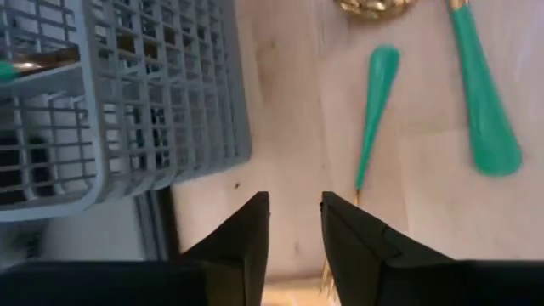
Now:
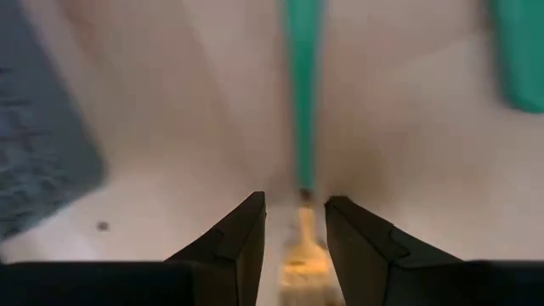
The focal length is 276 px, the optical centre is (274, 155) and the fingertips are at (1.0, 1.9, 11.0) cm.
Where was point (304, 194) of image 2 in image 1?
[355, 194]
